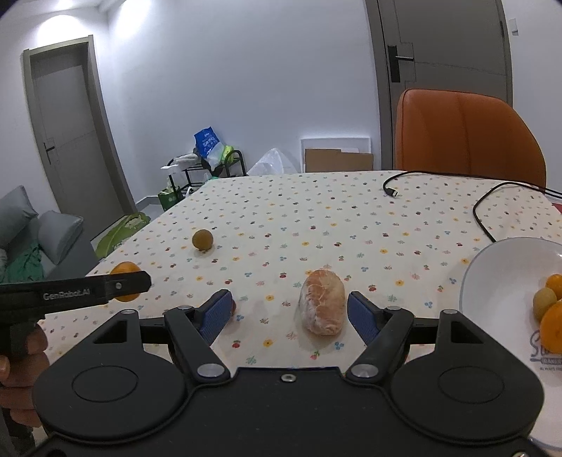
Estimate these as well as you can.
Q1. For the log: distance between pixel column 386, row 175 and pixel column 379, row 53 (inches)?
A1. Somewhere around 50 inches.

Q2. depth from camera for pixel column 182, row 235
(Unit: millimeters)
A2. 367 millimeters.

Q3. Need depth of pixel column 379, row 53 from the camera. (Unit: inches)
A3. 47 inches.

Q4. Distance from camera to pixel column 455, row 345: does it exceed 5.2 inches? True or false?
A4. False.

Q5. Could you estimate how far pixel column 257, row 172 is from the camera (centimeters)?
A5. I'd estimate 166 centimeters.

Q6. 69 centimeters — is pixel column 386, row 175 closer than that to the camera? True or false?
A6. True.

